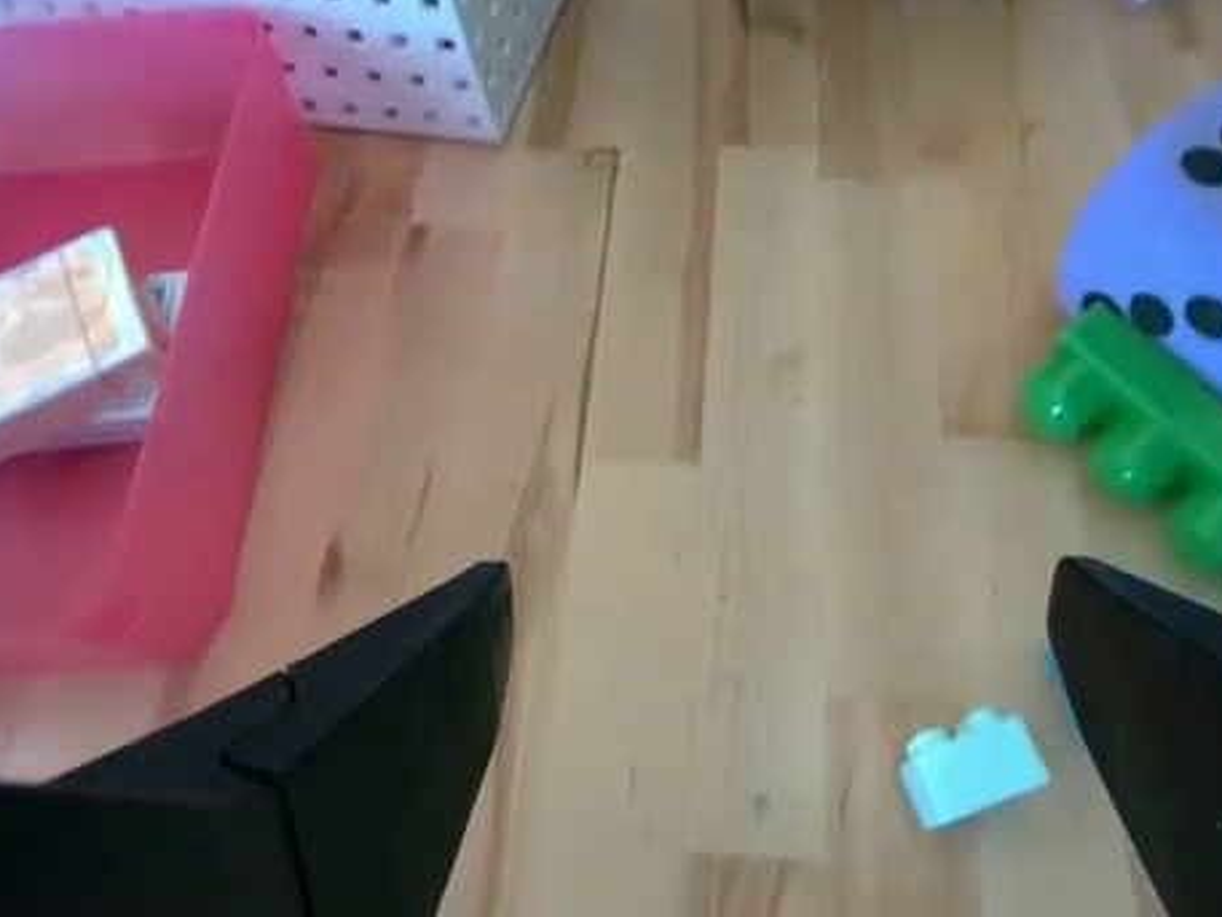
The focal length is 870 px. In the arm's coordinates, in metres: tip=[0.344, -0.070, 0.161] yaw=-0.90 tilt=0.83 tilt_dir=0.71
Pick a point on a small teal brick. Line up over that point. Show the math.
Small teal brick: pixel (971, 768)
Where the gripper would land: (769, 770)
Offset right in the picture ≈ 0.054 m
Offset up in the picture ≈ -0.003 m
Picture right, in the arm's axes = (cos(yaw), sin(yaw)) = (cos(-0.90), sin(-0.90)) = (0.622, -0.783)
Picture up, in the arm's axes = (-sin(yaw), cos(yaw)) = (0.783, 0.622)
Move = offset right × picture right + offset up × picture up = 0.054 × (0.622, -0.783) + (-0.003) × (0.783, 0.622) = (0.031, -0.044) m
New position = tip + move = (0.344, -0.070) + (0.031, -0.044) = (0.375, -0.114) m
Distance to move = √(0.031² + (-0.044)²) = 0.054 m
Lined up before moving (within 0.02 m)? 0.054 ≥ 0.02, so no
